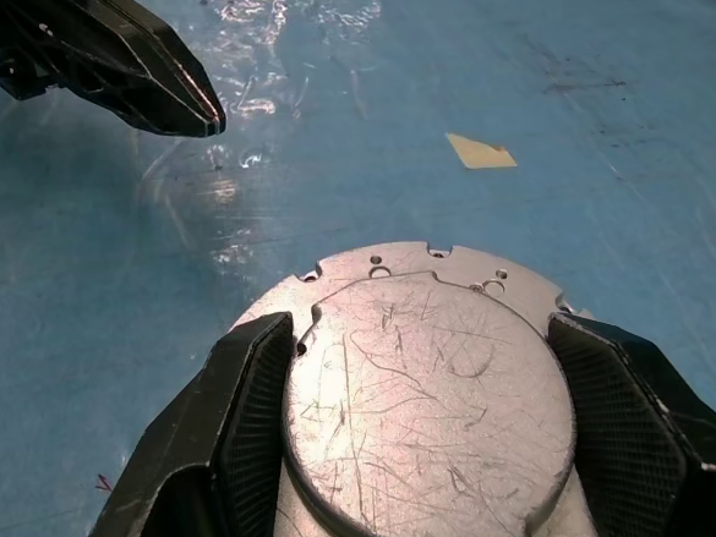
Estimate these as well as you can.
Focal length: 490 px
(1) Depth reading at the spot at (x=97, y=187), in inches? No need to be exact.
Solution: 8in.
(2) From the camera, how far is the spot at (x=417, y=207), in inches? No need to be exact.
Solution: 8in.
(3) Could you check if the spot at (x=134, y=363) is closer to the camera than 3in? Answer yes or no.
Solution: No.
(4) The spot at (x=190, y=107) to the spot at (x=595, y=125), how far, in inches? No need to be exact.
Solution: 8in.
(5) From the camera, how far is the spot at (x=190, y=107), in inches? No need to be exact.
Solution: 5in.
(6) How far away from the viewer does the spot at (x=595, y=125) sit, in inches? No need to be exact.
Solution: 10in.
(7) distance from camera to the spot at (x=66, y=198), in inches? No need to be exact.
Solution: 8in.
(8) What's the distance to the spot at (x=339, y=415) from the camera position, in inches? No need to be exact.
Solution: 3in.
